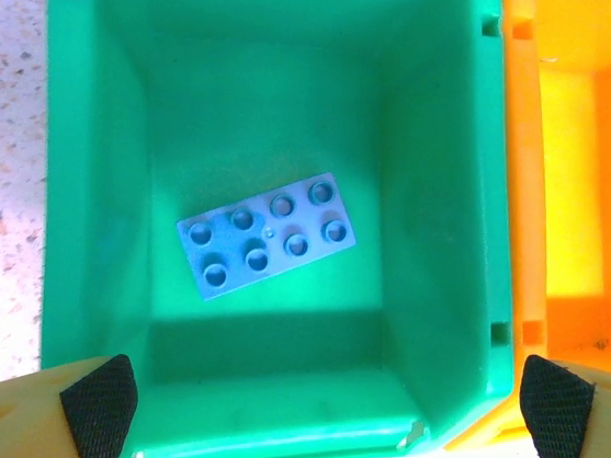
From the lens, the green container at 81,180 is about 10.1 centimetres away.
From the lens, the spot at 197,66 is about 17.9 centimetres away.
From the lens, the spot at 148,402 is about 15.4 centimetres away.
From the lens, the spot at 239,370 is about 17.9 centimetres away.
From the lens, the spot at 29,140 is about 17.0 centimetres away.
